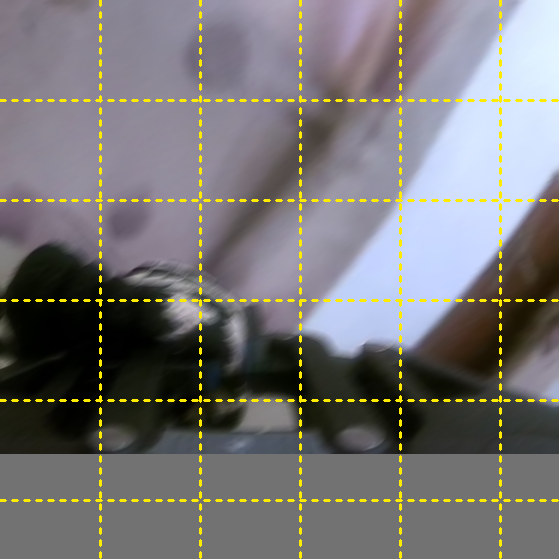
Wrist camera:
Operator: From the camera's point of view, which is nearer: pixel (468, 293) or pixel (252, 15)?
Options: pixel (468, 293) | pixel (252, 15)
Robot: pixel (252, 15)
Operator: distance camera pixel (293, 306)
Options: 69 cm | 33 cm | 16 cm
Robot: 69 cm
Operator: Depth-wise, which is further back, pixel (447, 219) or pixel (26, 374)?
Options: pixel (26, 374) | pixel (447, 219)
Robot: pixel (447, 219)
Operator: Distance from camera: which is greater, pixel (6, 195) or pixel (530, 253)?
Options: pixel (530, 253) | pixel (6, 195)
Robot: pixel (530, 253)
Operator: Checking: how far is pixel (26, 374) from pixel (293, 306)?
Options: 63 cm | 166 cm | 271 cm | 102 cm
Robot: 63 cm
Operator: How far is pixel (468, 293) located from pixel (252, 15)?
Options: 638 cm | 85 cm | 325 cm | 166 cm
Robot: 85 cm
